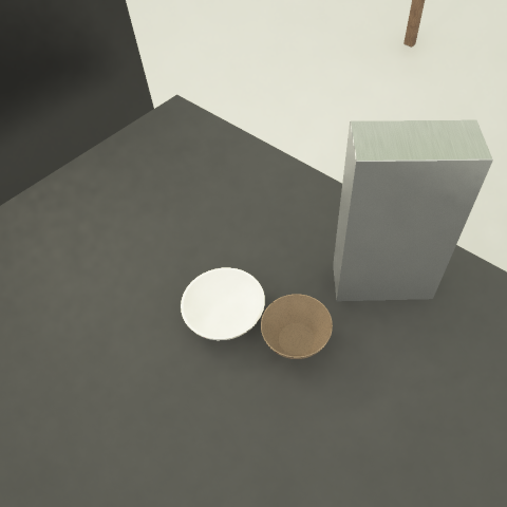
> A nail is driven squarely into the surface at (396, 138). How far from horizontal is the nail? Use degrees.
90 degrees
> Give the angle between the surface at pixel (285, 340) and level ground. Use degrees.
1 degree
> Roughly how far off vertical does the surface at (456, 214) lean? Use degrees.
0 degrees
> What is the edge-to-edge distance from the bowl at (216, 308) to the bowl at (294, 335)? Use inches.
0.4 inches
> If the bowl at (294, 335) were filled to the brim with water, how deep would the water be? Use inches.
1.5 inches
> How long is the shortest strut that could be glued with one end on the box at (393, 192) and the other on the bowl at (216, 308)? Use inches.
3.8 inches
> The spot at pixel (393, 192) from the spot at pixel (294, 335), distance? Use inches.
9.1 inches
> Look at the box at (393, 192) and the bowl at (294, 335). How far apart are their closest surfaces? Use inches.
1.5 inches
